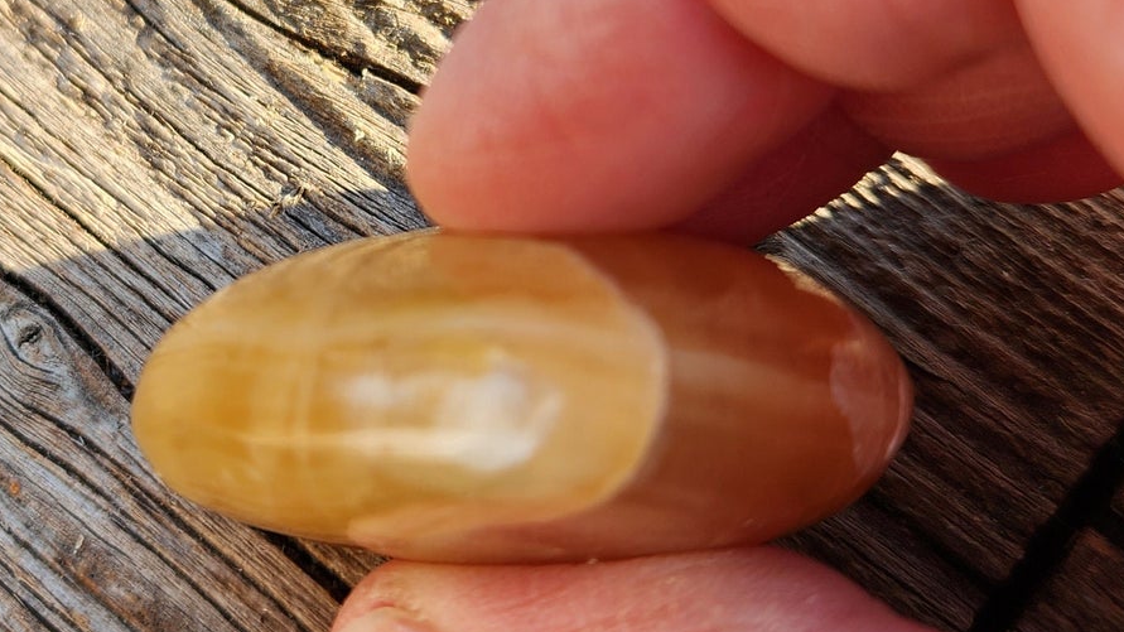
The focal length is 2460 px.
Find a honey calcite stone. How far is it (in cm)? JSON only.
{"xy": [520, 400], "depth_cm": 11.2}
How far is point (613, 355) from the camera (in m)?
0.112
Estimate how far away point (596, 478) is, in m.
0.111
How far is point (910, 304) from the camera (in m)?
0.128
